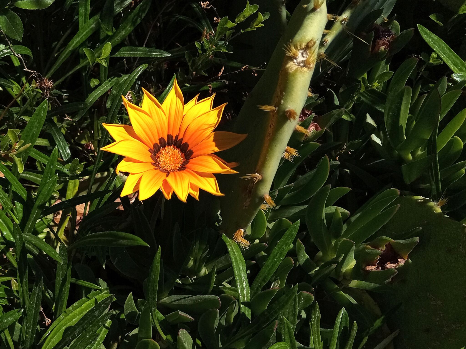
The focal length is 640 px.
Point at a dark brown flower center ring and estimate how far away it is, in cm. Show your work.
Position in the image: (170, 154)
Edge pixels: (150, 156), (193, 151)
Apparent size = √((193 − 150)² + (156 − 151)²) = 43 px
True size ≈ 2.4 cm
Distance from the camera = focal length × true size ÷ apparent size = 640 × 2.4 ÷ 43 = 35.7 cm
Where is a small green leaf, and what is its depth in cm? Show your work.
Position in the image: (145, 325)
Edge pixels: (143, 338), (147, 306)
Apparent size = √((147 − 143)² + (338 − 306)²) = 32 px
True size ≈ 1.7 cm
Distance from the camera = focal length × true size ÷ apparent size = 640 × 1.7 ÷ 32 = 34.0 cm
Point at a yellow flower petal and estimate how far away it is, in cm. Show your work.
Position in the image: (173, 109)
Edge pixels: (173, 135), (176, 79)
Apparent size = √((176 − 173)² + (135 − 79)²) = 56 px
True size ≈ 3.1 cm
Distance from the camera = focal length × true size ÷ apparent size = 640 × 3.1 ÷ 56 = 35.4 cm
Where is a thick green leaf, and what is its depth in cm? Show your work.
Position in the image: (239, 275)
Edge pixels: (224, 234), (249, 318)
Apparent size = √((249 − 224)² + (318 − 234)²) = 88 px
True size ≈ 4.9 cm
Distance from the camera = focal length × true size ÷ apparent size = 640 × 4.9 ÷ 88 = 35.6 cm
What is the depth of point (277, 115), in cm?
31.0
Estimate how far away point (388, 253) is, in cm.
37.5
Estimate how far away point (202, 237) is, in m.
0.378
